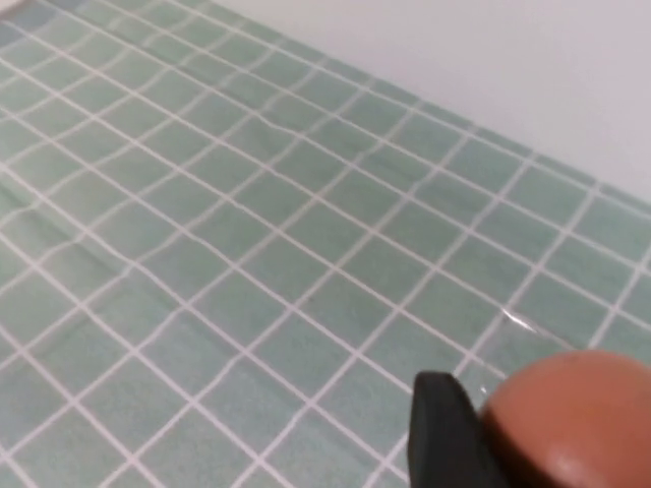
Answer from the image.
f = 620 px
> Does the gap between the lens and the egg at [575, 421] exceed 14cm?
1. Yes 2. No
2.
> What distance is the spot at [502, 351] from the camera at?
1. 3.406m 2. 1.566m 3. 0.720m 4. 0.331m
4.
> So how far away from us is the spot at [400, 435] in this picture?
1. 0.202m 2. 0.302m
2.
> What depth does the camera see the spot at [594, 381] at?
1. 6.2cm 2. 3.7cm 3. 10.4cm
3.
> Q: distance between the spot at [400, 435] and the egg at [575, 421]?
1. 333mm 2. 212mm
2.
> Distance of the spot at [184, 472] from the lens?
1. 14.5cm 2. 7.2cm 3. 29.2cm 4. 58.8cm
3.
